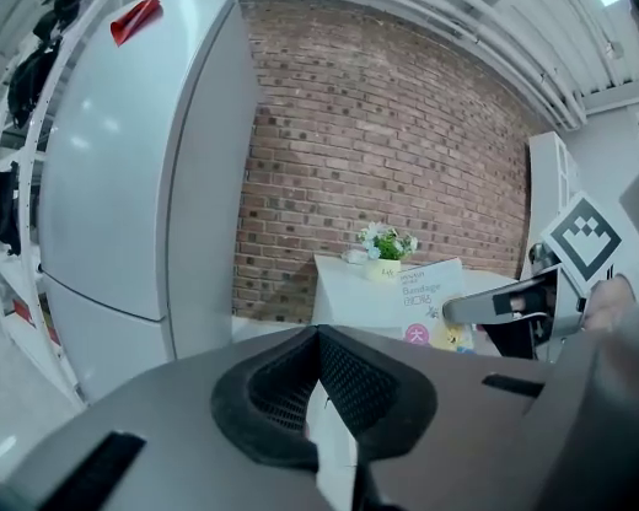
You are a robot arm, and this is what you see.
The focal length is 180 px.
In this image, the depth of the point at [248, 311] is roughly 0.937 metres.
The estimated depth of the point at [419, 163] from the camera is 0.893 metres.
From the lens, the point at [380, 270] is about 0.582 metres away.
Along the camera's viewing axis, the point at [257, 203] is 0.831 metres out.
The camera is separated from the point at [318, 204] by 0.873 metres.
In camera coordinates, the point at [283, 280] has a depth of 0.927 metres.
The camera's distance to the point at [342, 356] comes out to 0.088 metres.
